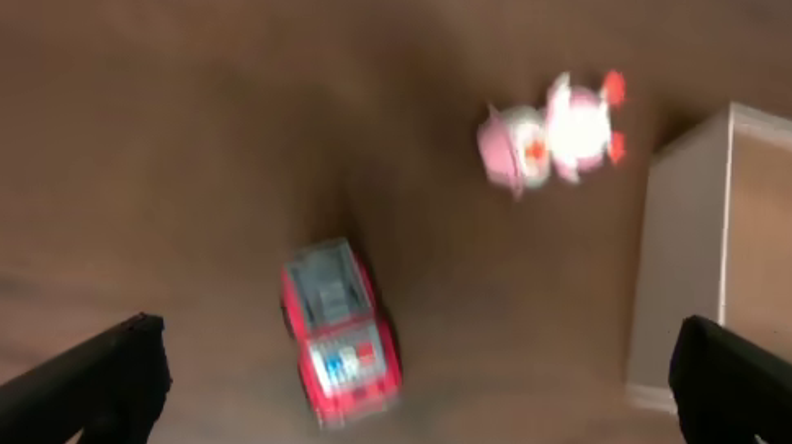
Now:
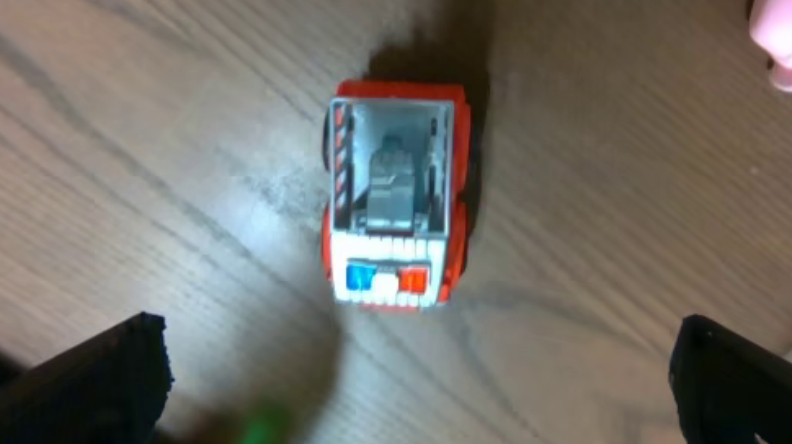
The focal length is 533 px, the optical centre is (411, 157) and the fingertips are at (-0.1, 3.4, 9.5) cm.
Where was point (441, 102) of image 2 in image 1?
[338, 241]
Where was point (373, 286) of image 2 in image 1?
[342, 359]
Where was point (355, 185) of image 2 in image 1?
[309, 301]
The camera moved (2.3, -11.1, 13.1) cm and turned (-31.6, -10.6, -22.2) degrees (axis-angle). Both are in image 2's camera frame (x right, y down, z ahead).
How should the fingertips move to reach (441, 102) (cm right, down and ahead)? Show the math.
In image 1: (338, 241)
Lens distortion: small
With the camera's turn undone = (338, 241) rotated by (31.6, 10.6, 22.2) degrees = (468, -75)
Disparity in y = -75 − 102 = -177 px
Pixels from centre = -75 − 157 = -232 px
Depth = (focal length × move down − pixels from centre × move ahead) ÷ disparity = (533 × (-11.1) − (-232) × 13.1) ÷ (-177) = (-5916.3 − (-3039.2)) ÷ (-177) = -2877.1 ÷ (-177) = 16.3 cm
Right of the camera = (x − centre x) × depth ÷ focal length = (441 − 411) × 16.3 ÷ 533 = 0.9 cm
Down from the camera = (y − centre y) × depth ÷ focal length = (102 − 157) × 16.3 ÷ 533 = -1.7 cm
From the fingertips = (right, down, depth) − fingertips = (0.9, -1.7, 16.3) − (-0.1, 3.4, 9.5) = (1.0, -5.1, 6.8) cm
Between the fingers? no
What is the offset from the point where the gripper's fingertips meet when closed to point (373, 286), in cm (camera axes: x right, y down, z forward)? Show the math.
In image 1: (342, 359)
Lens distortion: small
With the camera's turn undone = (342, 359) rotated by (31.6, 10.6, 22.2) degrees = (430, 41)
Disparity in y = 41 − 286 = -245 px
Pixels from centre = 41 − 157 = -116 px
Depth = (focal length × move down − pixels from centre × move ahead) ÷ disparity = (533 × (-11.1) − (-116) × 13.1) ÷ (-245) = (-5916.3 − (-1519.6)) ÷ (-245) = -4396.7 ÷ (-245) = 17.9 cm
Right of the camera = (x − centre x) × depth ÷ focal length = (373 − 411) × 17.9 ÷ 533 = -1.3 cm
Down from the camera = (y − centre y) × depth ÷ focal length = (286 − 157) × 17.9 ÷ 533 = 4.3 cm
From the fingertips = (right, down, depth) − fingertips = (-1.3, 4.3, 17.9) − (-0.1, 3.4, 9.5) = (-1.2, 0.9, 8.4) cm
Between the fingers? no
